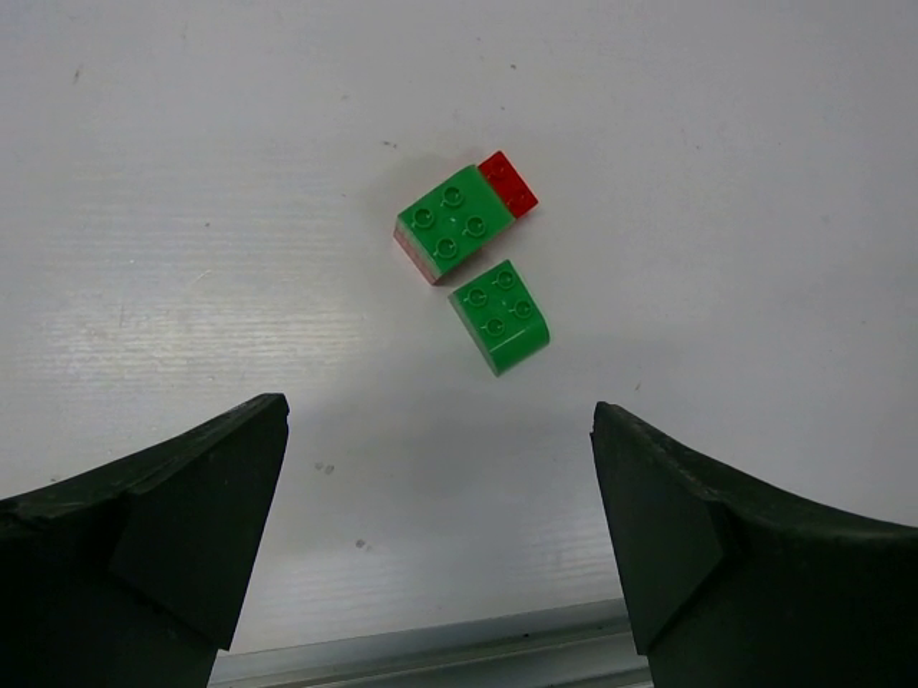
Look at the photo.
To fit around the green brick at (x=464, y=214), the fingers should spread 3.1 cm.
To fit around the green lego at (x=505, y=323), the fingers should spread 3.2 cm.
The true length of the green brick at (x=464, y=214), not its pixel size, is 4.5 cm.
